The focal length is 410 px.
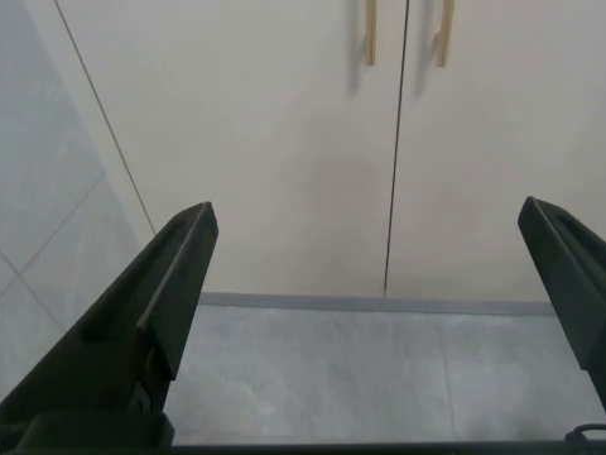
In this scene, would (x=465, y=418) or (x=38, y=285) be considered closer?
(x=38, y=285)

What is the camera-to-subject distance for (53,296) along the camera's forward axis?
539 mm

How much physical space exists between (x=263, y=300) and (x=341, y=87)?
520 mm

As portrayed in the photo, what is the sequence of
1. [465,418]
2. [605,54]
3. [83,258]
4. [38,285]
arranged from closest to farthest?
1. [605,54]
2. [38,285]
3. [83,258]
4. [465,418]

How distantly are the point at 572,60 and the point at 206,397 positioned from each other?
77.8 centimetres

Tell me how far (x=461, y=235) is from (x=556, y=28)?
32.0 cm

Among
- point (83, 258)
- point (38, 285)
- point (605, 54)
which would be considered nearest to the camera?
point (605, 54)

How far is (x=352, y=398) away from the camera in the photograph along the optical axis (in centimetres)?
73.4

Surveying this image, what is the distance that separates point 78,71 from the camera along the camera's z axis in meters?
0.536

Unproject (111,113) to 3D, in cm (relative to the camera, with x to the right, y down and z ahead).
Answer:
(-25.6, -15.3, 56.9)

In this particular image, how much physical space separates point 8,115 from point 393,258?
55.6cm

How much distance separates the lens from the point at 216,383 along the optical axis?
781 millimetres

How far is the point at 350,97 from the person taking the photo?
511 mm

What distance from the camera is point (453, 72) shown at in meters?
0.472

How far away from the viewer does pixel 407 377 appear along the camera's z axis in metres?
0.751

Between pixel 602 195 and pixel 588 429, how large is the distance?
0.401 meters

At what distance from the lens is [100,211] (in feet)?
2.048

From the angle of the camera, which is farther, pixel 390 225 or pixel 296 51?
pixel 390 225

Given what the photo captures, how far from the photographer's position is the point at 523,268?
0.667m

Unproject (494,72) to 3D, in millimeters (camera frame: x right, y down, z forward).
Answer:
(227, -184, 464)

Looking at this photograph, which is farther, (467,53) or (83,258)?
(83,258)

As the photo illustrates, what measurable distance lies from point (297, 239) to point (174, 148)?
23.5 cm

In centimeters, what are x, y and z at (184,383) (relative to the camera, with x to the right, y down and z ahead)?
(-22.4, 29.9, 78.8)
